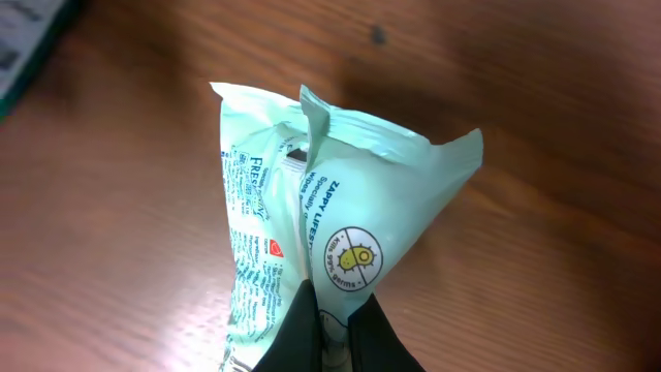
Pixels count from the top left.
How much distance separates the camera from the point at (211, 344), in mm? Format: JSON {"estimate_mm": 207}
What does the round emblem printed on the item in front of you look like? It is a white circle with a dark outline, divided by lines, with a yellow sun-like shape in the middle.
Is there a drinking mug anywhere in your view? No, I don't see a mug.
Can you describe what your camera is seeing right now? I see a crumpled pale mint-green packet with printed text and a round emblem, lying on a brown wooden-looking surface. The dark tips of a gripper reach in from the bottom edge, right at the packet. A blurry object with a teal edge is partly visible in the top left corner.
